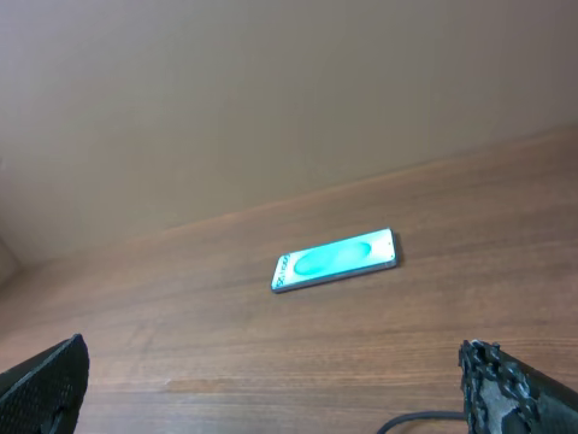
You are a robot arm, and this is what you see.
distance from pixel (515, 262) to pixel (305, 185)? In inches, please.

14.4 in.

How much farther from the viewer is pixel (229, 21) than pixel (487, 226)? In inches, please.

5.7 in.

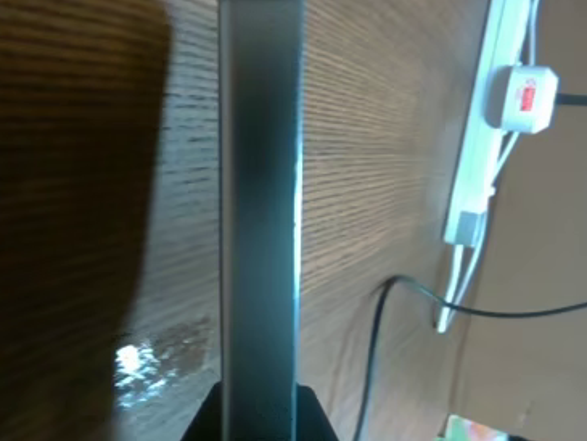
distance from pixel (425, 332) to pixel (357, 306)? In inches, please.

9.0 in.

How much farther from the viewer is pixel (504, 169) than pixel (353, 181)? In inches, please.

22.3 in.

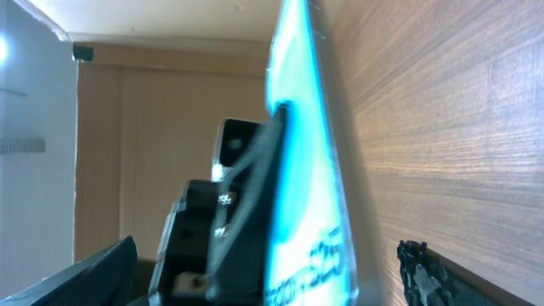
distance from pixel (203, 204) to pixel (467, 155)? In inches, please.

9.4 in.

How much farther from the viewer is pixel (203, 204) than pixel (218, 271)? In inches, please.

1.6 in.

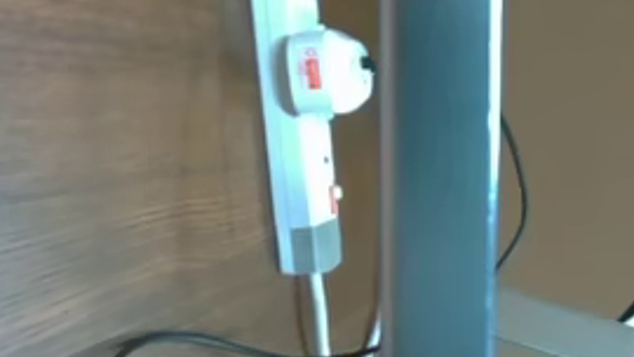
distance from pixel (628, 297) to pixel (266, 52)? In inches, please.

20.2 in.

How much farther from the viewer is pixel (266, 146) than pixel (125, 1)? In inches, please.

4.5 in.

